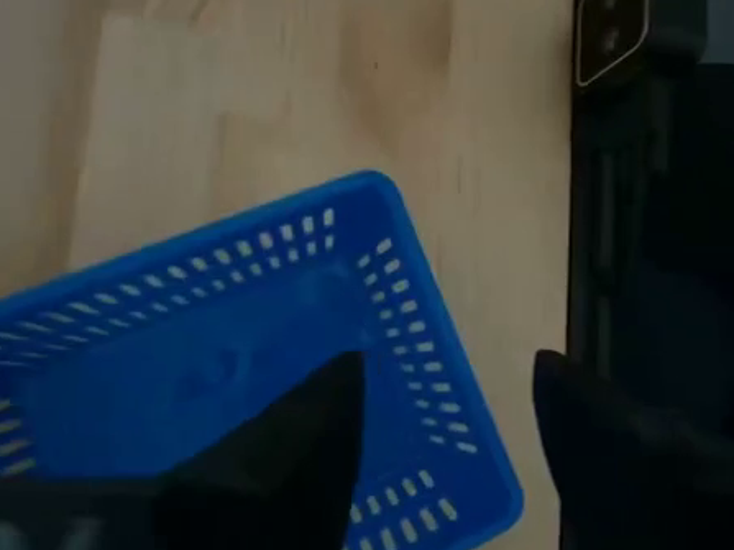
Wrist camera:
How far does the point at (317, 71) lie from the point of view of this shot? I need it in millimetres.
223
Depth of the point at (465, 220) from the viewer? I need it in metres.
0.225
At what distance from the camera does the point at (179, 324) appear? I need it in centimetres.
20.4
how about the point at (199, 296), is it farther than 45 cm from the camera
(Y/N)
N
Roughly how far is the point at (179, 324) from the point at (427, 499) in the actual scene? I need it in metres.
0.112
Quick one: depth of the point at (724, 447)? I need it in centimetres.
6.3
